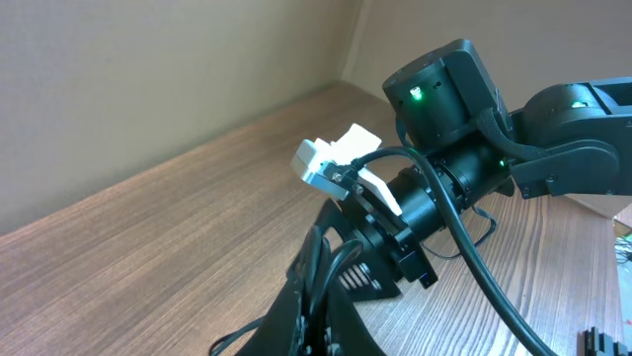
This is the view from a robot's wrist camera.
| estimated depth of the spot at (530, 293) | 54.4 centimetres |
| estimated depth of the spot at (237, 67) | 63.6 centimetres |
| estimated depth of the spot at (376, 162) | 72.7 centimetres |
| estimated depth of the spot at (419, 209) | 24.3 centimetres |
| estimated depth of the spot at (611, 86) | 21.8 centimetres |
